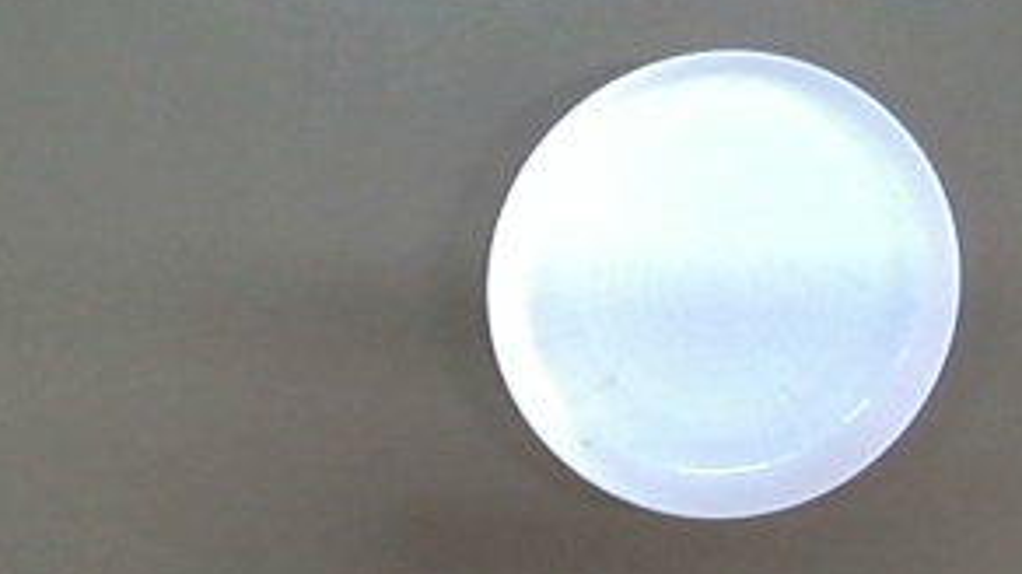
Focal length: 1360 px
Prompt: how wide would u say the white plate at x=726, y=260 is
Response: 7.3 inches

